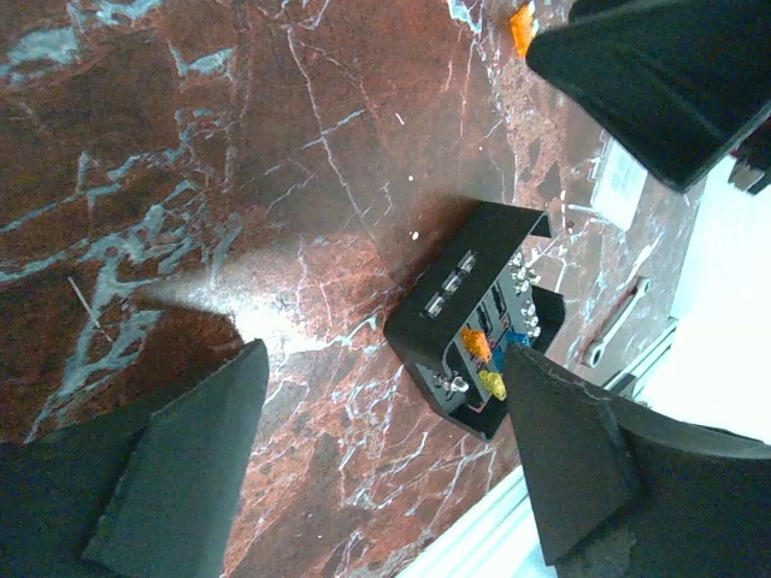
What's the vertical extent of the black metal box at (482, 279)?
approx. 3.2 centimetres
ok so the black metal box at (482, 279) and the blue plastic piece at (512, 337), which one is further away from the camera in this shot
the blue plastic piece
